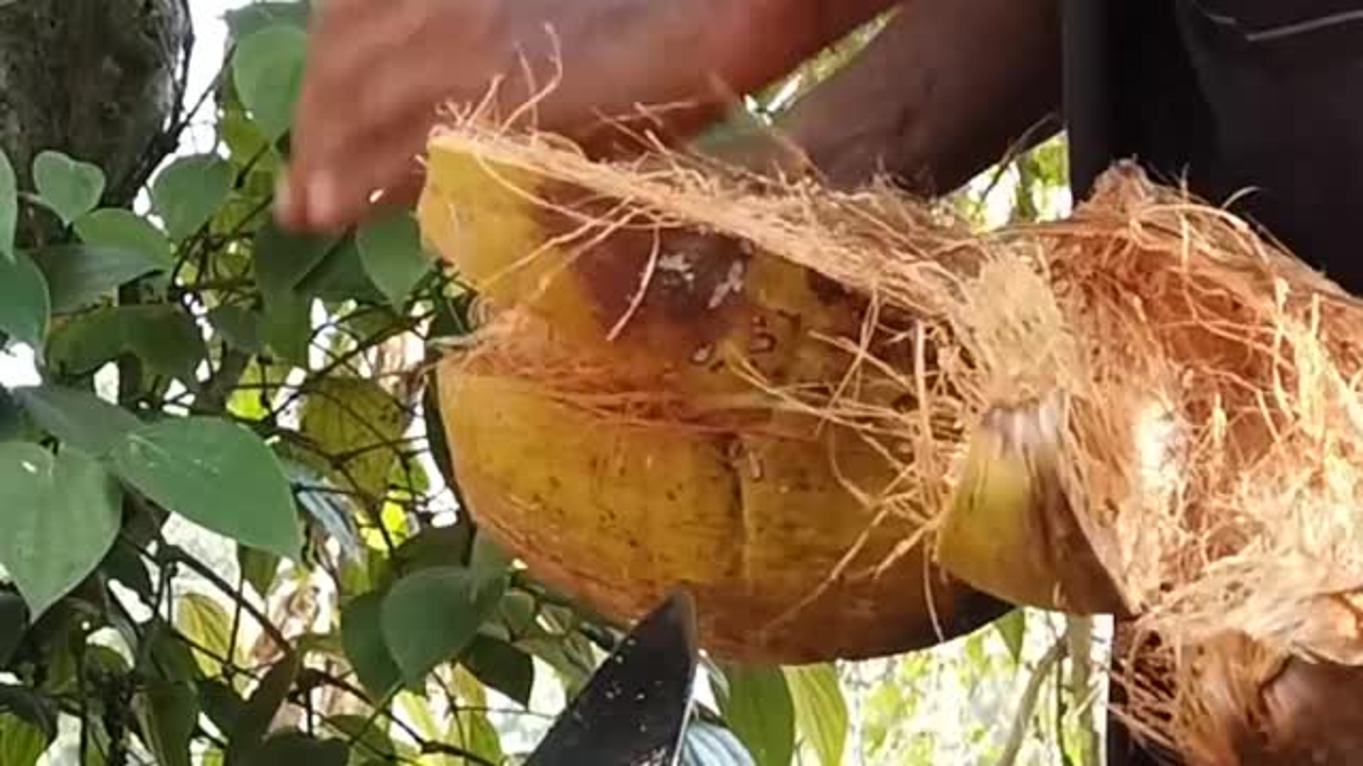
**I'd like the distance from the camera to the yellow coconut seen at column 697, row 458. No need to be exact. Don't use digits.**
one hundred thirteen centimetres

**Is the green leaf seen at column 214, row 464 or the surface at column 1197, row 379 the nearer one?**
the surface at column 1197, row 379

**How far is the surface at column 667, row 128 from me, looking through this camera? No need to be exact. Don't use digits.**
one hundred nineteen centimetres

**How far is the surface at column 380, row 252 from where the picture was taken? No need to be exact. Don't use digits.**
one hundred eighty centimetres

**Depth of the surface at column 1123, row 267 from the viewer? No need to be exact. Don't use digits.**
one hundred six centimetres

